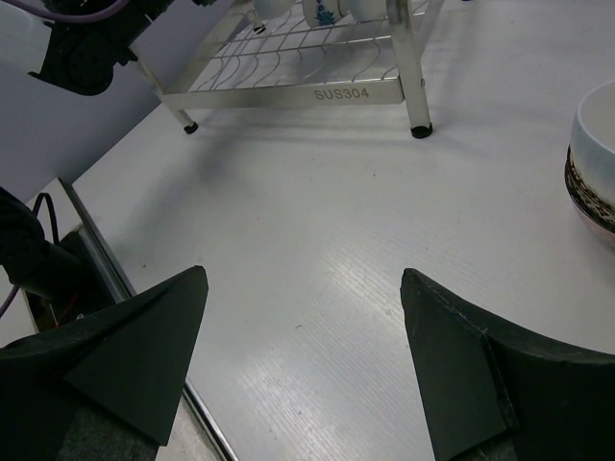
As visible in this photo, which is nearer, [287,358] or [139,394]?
[139,394]

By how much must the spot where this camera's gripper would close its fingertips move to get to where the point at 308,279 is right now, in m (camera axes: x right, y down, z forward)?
(-0.001, 0.031, 0.222)

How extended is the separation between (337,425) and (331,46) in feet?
1.726

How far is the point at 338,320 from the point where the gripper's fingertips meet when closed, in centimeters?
19.9

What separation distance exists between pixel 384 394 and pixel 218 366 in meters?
0.161

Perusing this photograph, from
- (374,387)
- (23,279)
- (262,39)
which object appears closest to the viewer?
(374,387)

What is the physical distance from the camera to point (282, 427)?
30.4cm

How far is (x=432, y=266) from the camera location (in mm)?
329

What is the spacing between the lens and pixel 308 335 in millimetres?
339

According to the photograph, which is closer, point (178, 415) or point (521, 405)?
point (521, 405)

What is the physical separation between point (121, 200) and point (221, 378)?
366 mm

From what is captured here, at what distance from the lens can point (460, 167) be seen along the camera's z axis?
373 millimetres

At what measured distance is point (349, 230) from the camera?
0.384 m

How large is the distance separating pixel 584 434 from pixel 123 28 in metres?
0.491

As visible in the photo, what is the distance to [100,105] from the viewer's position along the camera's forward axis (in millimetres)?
690

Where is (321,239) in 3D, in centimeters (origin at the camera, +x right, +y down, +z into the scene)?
(0.6, 1.1, 39.2)

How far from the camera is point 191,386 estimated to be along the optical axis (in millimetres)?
357

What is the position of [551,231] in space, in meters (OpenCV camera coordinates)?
(0.193, 0.002, 0.306)

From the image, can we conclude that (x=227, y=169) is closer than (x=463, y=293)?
No

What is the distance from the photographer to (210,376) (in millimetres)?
356

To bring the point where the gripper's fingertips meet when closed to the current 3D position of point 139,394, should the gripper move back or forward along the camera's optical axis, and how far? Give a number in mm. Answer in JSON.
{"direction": "back", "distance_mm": 55}

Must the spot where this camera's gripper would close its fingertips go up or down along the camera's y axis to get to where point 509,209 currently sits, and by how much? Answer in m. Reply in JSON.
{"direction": "up", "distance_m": 0.036}

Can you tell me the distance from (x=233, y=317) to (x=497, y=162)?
0.300 metres

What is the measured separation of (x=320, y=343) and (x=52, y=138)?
637 millimetres

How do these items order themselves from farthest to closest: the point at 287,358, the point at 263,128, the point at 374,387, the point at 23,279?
the point at 263,128 > the point at 23,279 > the point at 287,358 > the point at 374,387

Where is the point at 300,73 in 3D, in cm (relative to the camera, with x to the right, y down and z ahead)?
(-2.3, -23.9, 57.8)

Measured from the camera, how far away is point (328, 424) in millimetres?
293
